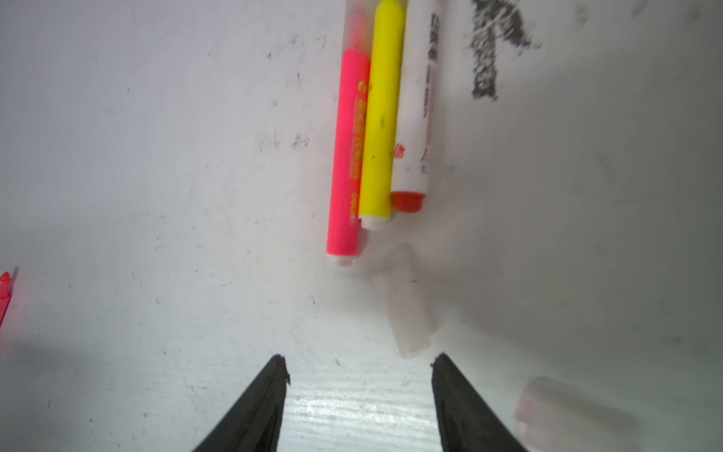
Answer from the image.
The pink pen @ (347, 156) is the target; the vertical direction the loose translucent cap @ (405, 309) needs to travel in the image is up.
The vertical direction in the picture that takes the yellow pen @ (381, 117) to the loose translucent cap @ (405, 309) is down.
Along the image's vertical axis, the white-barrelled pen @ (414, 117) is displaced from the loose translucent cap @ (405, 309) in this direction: up.
